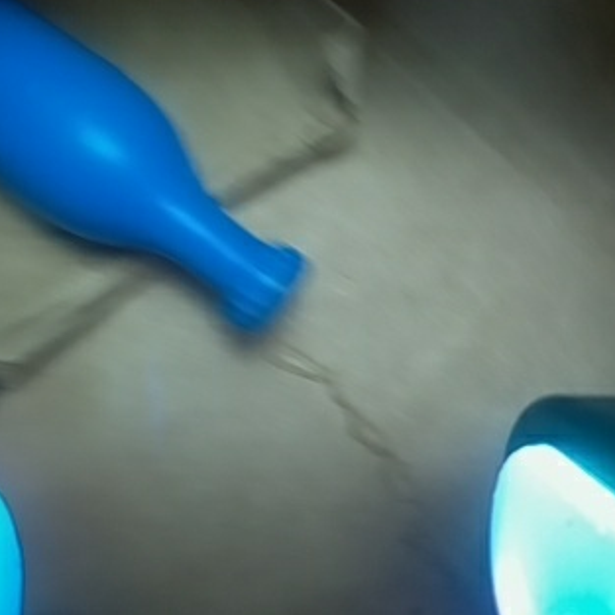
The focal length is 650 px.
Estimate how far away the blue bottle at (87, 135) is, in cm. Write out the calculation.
True span: about 3.3 cm
Opposite edges: (30, 209), (131, 81)
Apparent span = sqrt((131 - 30)^2 + (209 - 81)^2) = 163 px
Depth = focal length * true span / apparent span = 650 * 3.3 / 163 = 13.2 cm
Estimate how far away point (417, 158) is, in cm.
14.1
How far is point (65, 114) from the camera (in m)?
0.125
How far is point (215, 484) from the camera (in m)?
0.133
